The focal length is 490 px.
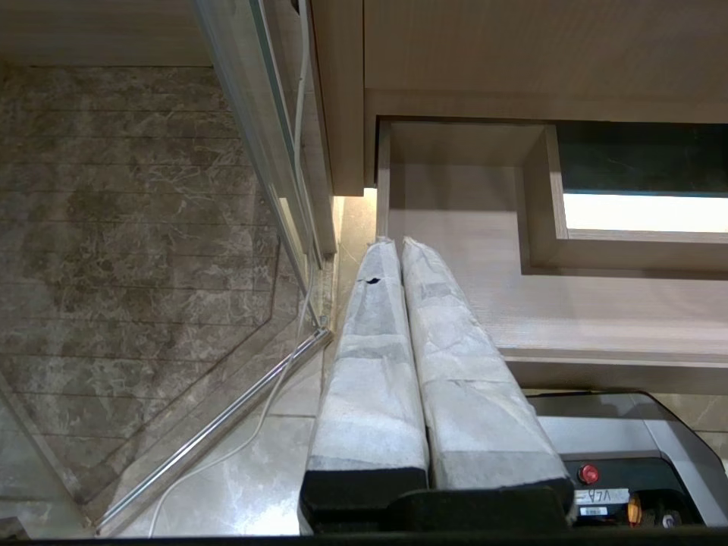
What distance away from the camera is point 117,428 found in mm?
889

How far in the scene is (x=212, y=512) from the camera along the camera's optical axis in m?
0.854

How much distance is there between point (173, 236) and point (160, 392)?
32.8 centimetres

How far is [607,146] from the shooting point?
0.875m

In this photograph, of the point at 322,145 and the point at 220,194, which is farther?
the point at 220,194

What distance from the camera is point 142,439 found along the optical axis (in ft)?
2.902

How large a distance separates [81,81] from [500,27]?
41.77 inches

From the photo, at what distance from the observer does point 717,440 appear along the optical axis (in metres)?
0.934

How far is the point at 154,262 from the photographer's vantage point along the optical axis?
101.1 centimetres

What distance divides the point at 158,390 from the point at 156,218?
369 mm

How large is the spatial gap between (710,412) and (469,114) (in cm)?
77.7

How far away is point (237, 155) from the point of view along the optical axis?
1108 mm

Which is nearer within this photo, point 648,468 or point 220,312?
point 648,468

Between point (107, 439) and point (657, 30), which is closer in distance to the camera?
point (657, 30)

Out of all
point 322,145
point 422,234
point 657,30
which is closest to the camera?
point 657,30

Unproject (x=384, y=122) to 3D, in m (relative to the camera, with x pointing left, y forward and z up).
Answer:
(-0.027, 0.727, 0.222)

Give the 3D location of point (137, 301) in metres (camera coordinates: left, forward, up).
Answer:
(0.457, 0.976, -0.056)

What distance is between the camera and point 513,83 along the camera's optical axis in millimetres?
619

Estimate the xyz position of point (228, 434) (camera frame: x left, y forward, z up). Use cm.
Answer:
(25.4, 90.5, -29.9)

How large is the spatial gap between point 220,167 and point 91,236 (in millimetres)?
310

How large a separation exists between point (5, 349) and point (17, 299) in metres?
0.102

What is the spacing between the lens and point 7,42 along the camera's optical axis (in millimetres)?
1127

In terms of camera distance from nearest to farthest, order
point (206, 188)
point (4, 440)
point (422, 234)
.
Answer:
1. point (422, 234)
2. point (4, 440)
3. point (206, 188)
